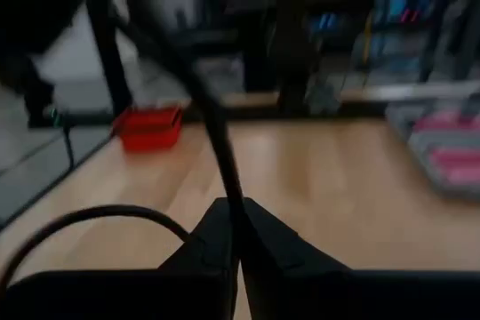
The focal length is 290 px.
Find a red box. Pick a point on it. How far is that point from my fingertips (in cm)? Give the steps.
Where the fingertips would meet: at (235, 210), depth ≈ 10.9 cm
Red box: at (148, 128), depth ≈ 49.0 cm
Forward = object depth − fingertip depth = 49.0 − 10.9 = 38.1 cm
Right of the fingertips ≈ -11.0 cm
Down from the fingertips ≈ -7.4 cm
Distance = √(forward² + right² + down²) = √(38.1² + (-11.0)² + (-7.4)²) = 40.3 cm
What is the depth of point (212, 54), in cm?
93.8
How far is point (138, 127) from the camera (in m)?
0.492
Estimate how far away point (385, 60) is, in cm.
240.6
